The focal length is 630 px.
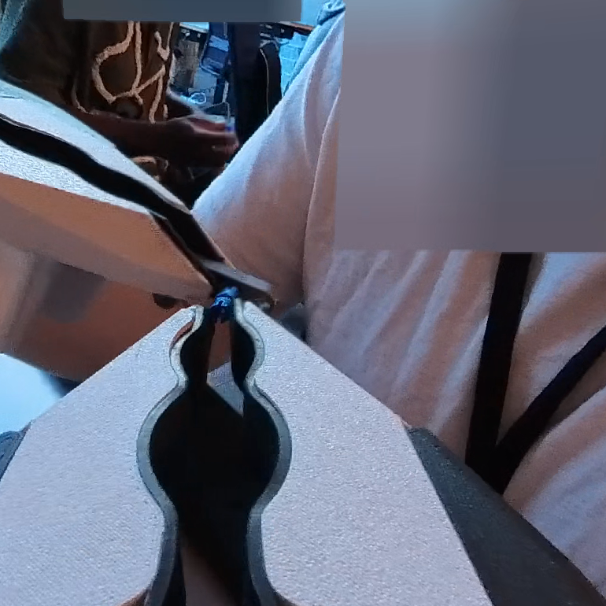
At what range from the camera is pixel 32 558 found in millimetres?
69

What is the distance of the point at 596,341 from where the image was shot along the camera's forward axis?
0.987 ft

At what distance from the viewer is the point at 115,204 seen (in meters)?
0.156

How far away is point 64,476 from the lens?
8.2 cm

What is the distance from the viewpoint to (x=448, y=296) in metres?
0.352

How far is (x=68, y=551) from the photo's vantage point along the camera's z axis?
0.071m
